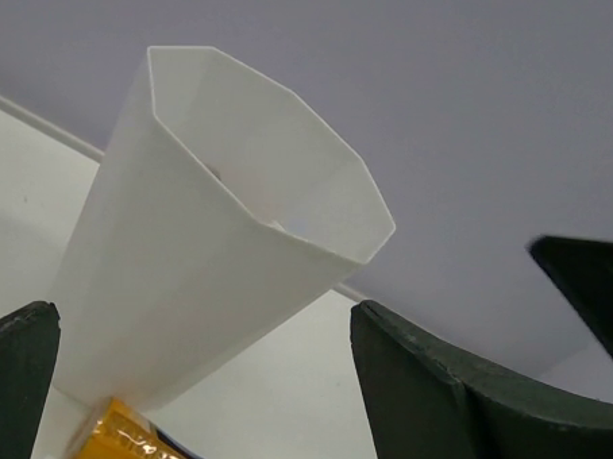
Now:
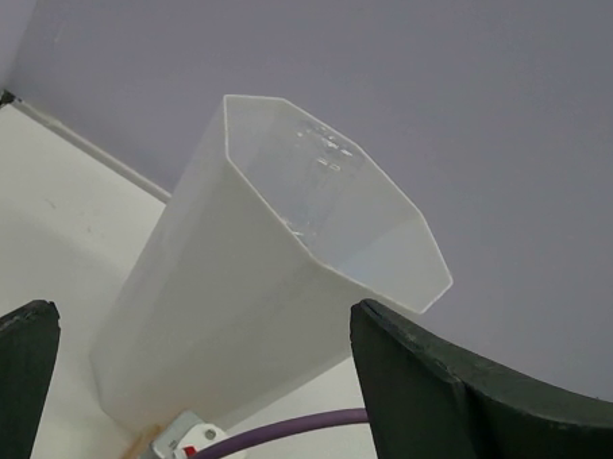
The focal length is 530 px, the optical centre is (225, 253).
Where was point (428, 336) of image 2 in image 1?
on the gripper
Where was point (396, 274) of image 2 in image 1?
[339, 223]
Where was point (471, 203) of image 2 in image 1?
[412, 144]
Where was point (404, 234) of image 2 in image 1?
[345, 182]
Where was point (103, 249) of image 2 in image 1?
[41, 218]
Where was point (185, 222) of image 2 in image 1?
[117, 186]
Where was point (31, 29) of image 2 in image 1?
out of view
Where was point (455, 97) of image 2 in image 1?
[391, 37]
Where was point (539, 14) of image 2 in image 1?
out of view
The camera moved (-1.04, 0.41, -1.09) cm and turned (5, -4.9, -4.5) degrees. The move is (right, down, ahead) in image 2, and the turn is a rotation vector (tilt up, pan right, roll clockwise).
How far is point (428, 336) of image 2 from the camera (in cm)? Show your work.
In image 1: it moves with the camera, so can't triangulate
Estimated depth ≈ 11.2 cm
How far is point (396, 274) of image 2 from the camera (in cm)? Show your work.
In image 1: (339, 223)
Lens distortion: small
With the camera's turn undone = (339, 223) rotated by (-5, 4.9, 4.5) degrees = (388, 280)
Parallax in x = 388 − 396 = -8 px, too small to triangulate
Estimated depth ≈ 44.1 cm
